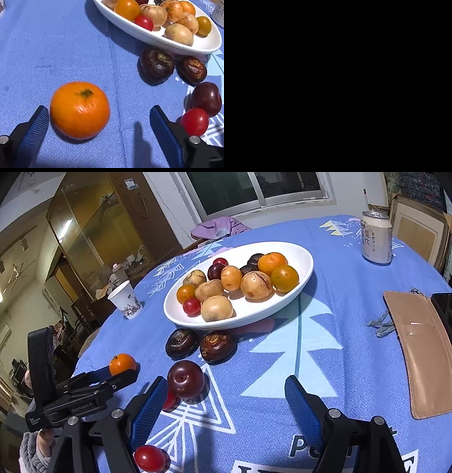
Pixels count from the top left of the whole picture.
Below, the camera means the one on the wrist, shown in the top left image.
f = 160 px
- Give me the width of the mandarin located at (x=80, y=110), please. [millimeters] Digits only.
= 44
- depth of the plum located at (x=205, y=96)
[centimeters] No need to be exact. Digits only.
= 13
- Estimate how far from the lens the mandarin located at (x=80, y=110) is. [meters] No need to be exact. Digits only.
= 0.10
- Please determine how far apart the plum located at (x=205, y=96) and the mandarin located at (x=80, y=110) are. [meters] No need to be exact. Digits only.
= 0.12
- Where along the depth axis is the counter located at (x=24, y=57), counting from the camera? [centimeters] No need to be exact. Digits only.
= 17
